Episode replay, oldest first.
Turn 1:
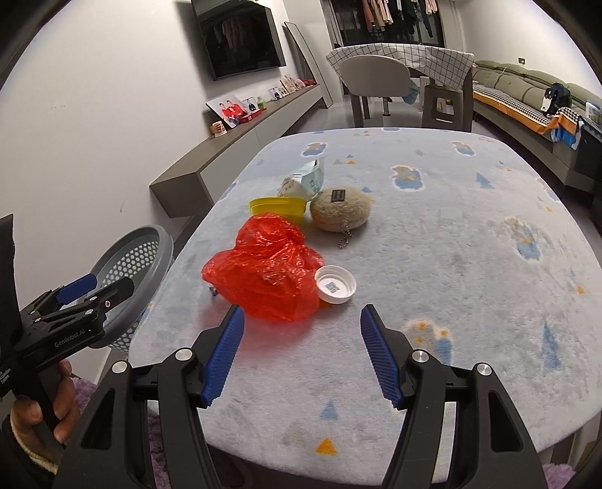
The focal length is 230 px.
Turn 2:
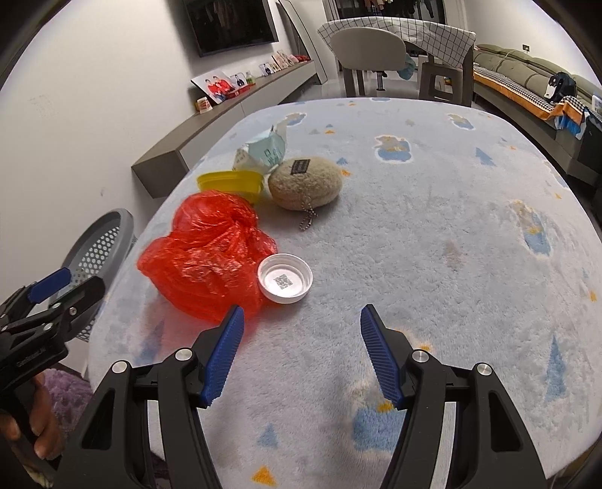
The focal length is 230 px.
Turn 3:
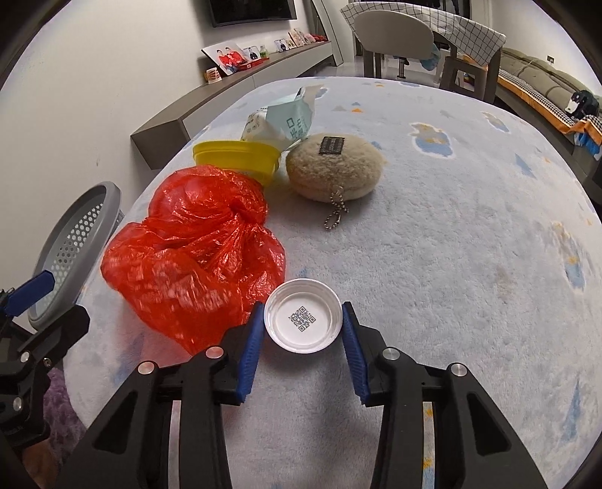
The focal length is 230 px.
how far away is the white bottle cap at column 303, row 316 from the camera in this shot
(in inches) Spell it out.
five inches

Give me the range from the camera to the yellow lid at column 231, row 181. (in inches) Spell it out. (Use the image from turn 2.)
eight inches

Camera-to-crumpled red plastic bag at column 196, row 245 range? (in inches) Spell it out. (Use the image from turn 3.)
four inches

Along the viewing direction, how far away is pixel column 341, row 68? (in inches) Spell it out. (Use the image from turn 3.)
eighty-five inches

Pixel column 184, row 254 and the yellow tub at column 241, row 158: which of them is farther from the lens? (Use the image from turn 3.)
the yellow tub at column 241, row 158

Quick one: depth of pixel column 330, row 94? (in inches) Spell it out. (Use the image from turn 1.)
one hundred thirteen inches

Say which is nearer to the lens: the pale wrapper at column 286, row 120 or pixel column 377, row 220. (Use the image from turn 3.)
the pale wrapper at column 286, row 120

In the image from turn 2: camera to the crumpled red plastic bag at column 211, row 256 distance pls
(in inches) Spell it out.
six inches

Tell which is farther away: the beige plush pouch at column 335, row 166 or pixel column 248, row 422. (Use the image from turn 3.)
the beige plush pouch at column 335, row 166

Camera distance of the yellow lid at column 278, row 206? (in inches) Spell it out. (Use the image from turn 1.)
ten inches

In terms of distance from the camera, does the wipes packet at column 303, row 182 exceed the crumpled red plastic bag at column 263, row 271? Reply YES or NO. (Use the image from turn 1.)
YES

